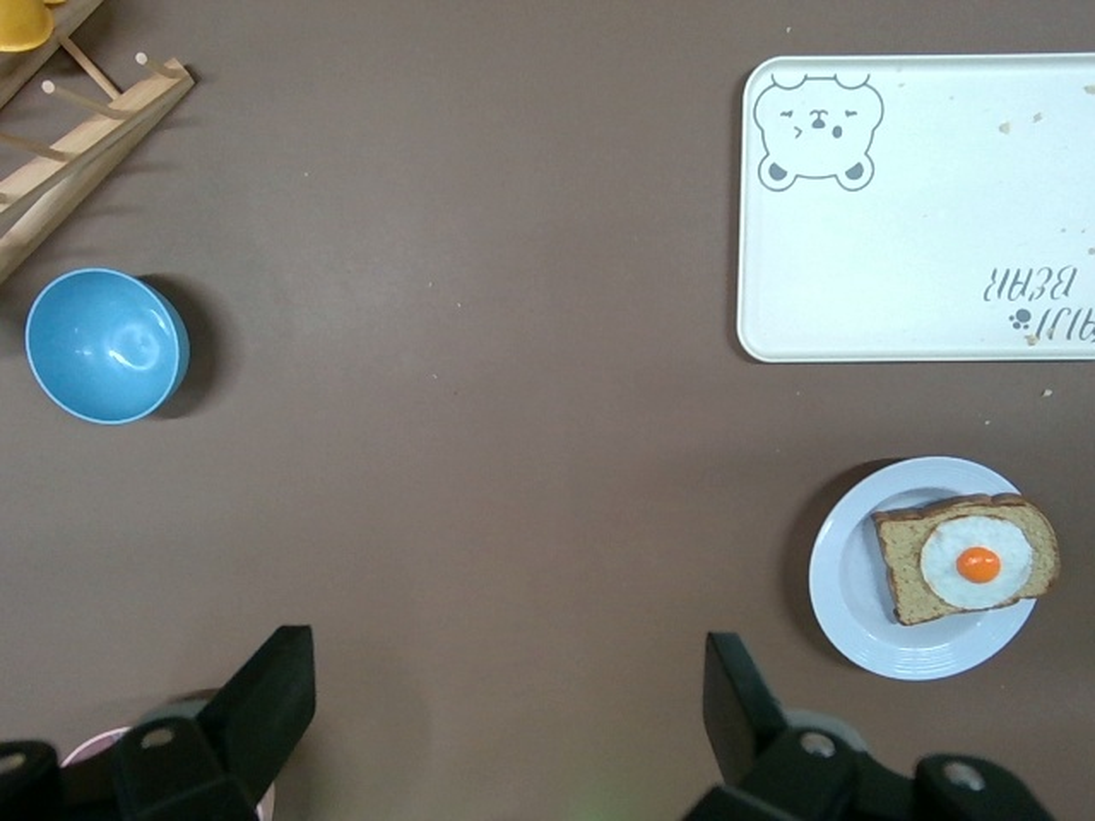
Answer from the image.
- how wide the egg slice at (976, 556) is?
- Best guess: 9.5 centimetres.
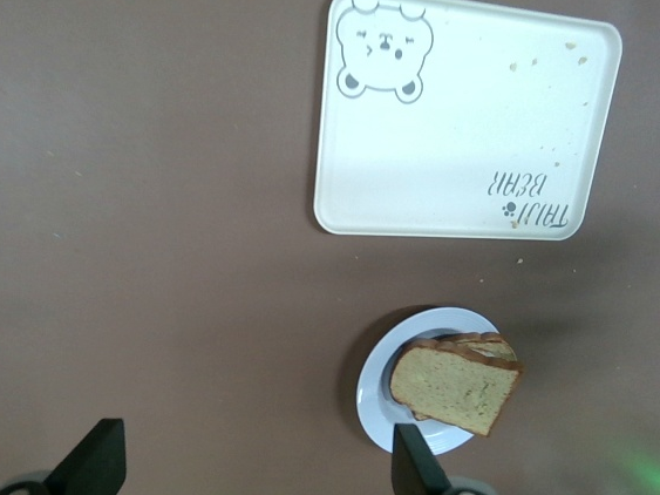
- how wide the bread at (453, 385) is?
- Best guess: 13.9 centimetres.
